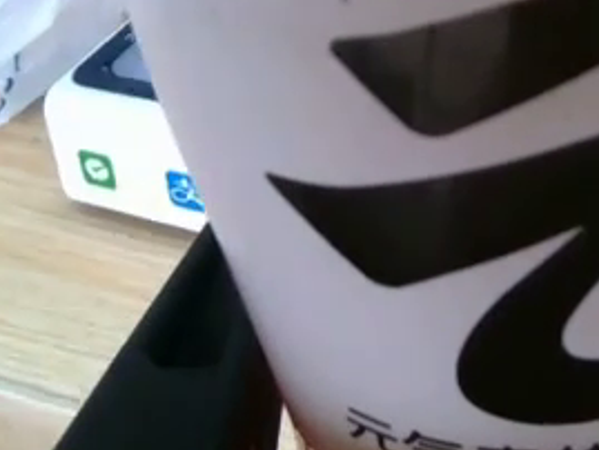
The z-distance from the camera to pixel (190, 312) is 94 mm.
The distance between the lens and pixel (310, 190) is 60 mm.
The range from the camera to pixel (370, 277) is 63 mm.
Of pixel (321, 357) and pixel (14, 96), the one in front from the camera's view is pixel (321, 357).
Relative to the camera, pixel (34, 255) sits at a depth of 342 mm.
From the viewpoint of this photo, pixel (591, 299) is 59 mm away.
